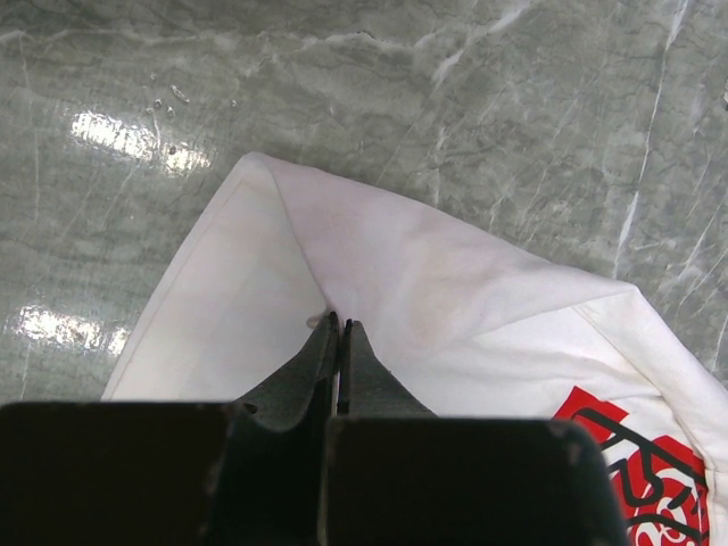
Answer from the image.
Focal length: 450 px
### Depth of the white cloth near (432, 273) from the viewer in cm?
approx. 21.9cm

### Please tell me the depth of the surface at (694, 261) as seen from the camera. Give it in cm.
approx. 28.2cm

### Camera-to-surface at (514, 410) range in cm?
approx. 25.8cm

### So how far is the surface at (416, 356) from the white cloth near (432, 273) in cm?
approx. 4.4cm

